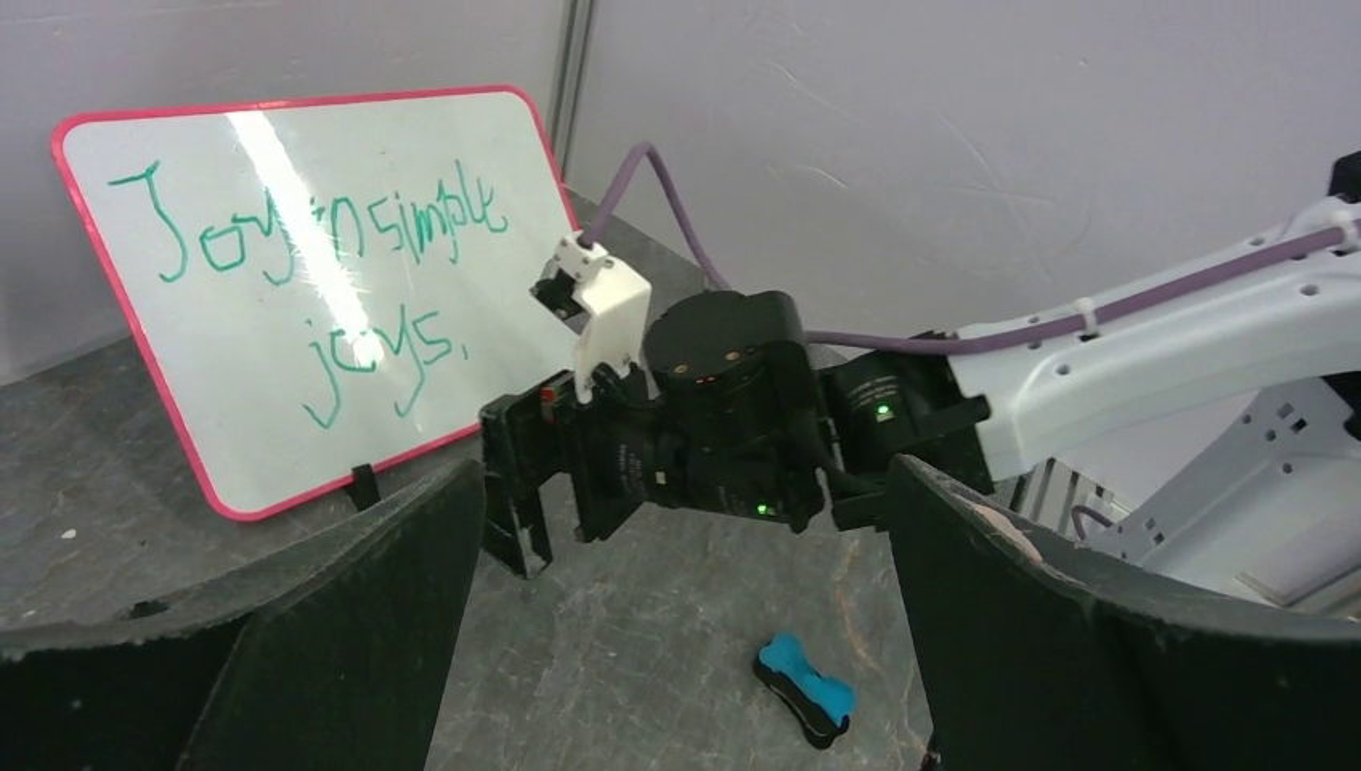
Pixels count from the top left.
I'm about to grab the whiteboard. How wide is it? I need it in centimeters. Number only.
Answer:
34.9
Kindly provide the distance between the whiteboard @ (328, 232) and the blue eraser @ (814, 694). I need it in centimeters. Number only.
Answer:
49.1
